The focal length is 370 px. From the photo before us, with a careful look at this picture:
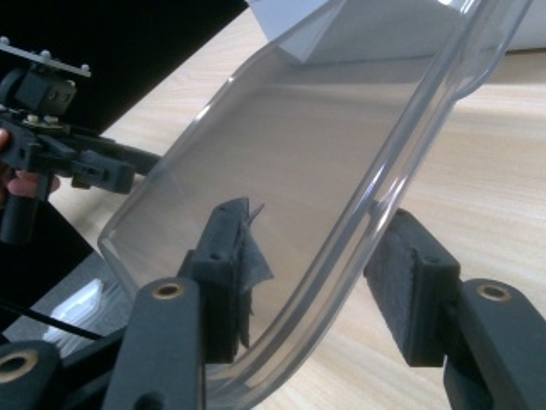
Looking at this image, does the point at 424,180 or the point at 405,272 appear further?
the point at 424,180

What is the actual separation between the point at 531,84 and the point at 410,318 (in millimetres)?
208

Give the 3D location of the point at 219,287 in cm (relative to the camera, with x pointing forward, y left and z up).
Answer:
(7.2, 1.0, -1.6)

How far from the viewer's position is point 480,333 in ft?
0.194

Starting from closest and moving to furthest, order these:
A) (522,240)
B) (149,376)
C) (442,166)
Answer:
(149,376), (522,240), (442,166)

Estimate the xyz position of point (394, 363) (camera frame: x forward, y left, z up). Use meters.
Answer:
(0.154, -0.051, -0.066)

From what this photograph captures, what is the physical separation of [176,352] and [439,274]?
0.050 meters

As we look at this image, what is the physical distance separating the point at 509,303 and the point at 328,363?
4.64 inches

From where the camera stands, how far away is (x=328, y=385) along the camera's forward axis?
16.1cm

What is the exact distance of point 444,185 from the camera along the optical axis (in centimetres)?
19.7

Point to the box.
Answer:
[302,147]

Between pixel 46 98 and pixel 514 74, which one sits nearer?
pixel 514 74

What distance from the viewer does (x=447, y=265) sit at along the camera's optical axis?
0.071 m

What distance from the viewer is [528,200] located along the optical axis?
16.9 centimetres

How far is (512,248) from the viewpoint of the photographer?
15.9 centimetres

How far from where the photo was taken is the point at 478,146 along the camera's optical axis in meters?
0.203

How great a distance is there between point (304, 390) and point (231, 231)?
116mm

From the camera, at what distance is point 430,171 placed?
0.684ft
